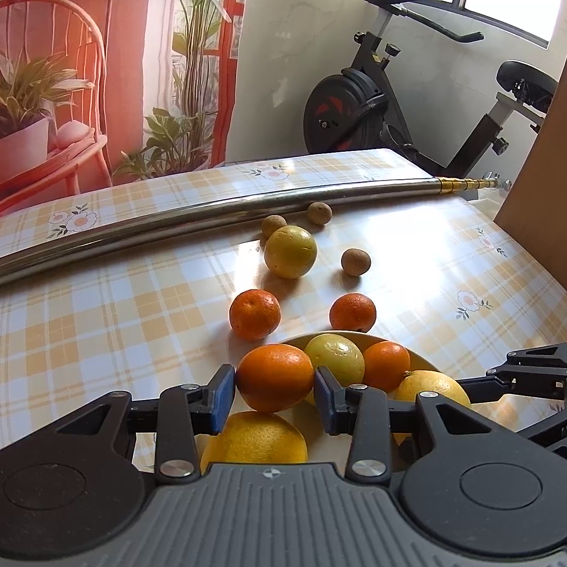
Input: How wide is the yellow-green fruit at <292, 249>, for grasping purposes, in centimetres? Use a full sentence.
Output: The yellow-green fruit at <292, 249> is approximately 4.5 cm in width.
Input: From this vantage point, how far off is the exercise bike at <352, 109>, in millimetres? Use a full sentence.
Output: The distance between the lens and the exercise bike at <352, 109> is 1068 mm.
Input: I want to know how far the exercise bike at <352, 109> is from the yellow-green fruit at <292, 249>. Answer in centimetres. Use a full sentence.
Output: The distance from the exercise bike at <352, 109> to the yellow-green fruit at <292, 249> is 108.5 cm.
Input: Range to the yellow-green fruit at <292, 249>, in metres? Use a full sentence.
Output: Seen from the camera, the yellow-green fruit at <292, 249> lies at a depth of 0.270 m.
